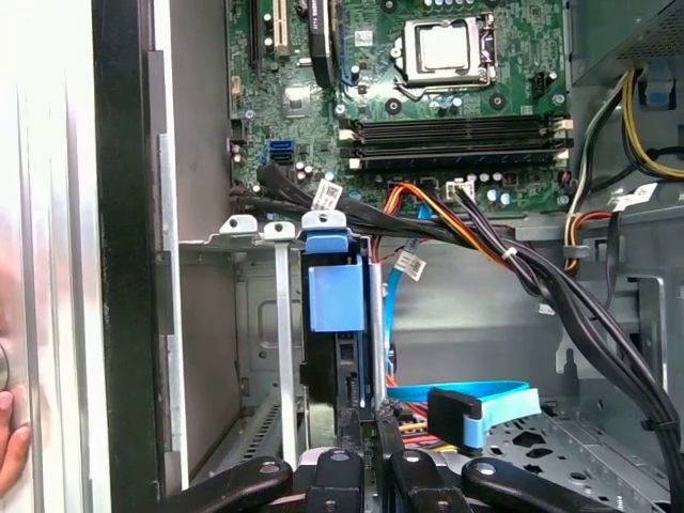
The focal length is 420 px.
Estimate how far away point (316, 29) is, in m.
0.24
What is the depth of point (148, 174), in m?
0.15
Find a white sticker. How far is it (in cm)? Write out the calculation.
Position in the image: (409, 264)
Opposite edges: (398, 257), (422, 272)
Span in pixels = √((422 − 398)² + (272 − 257)²) = 28 px
Real span ≈ 1.8 cm
Depth = focal length × real span ÷ span in pixels = 420 × 1.8 ÷ 28 = 27.0 cm
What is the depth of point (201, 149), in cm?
24.9
